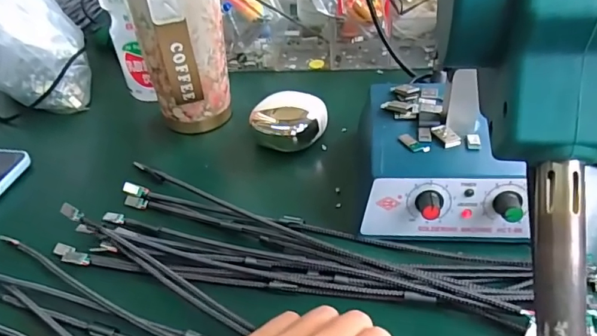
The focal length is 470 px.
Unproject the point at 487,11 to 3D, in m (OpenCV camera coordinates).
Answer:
(0.054, -0.045, 0.135)

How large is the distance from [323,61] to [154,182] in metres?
0.242

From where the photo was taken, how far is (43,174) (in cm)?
51.3

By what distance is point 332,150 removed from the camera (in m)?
0.425

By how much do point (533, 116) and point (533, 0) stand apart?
32mm

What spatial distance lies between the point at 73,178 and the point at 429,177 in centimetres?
40.6

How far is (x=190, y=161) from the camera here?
18.23 inches

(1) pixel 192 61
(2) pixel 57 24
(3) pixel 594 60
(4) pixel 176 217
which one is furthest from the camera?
(2) pixel 57 24

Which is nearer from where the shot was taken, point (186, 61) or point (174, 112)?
point (186, 61)

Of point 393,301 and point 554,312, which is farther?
point 393,301

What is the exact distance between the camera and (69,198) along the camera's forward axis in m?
0.518

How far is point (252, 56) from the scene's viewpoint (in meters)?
0.547

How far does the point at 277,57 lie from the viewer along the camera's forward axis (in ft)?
1.759

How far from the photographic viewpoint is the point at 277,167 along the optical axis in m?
0.429

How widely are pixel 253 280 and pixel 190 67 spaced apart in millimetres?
185

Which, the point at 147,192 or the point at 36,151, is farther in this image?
the point at 36,151

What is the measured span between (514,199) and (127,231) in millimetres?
265

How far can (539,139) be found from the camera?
0.136 m

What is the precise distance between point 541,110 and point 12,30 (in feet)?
1.560

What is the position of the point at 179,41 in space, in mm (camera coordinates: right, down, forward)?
(-94, -100, 373)

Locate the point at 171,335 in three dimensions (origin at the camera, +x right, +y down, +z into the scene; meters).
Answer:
(-0.071, 0.093, 0.264)

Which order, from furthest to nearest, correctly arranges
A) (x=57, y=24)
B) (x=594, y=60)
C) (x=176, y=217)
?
(x=57, y=24) > (x=176, y=217) > (x=594, y=60)

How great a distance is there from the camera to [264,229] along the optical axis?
32.6cm
